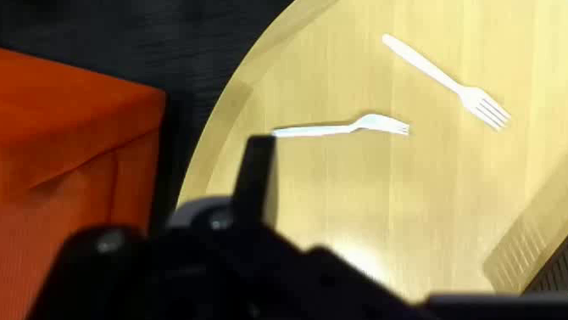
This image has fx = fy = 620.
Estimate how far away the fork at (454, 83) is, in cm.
67.4
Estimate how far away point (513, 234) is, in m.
0.70
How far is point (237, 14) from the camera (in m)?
1.27
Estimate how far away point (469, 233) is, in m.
0.71
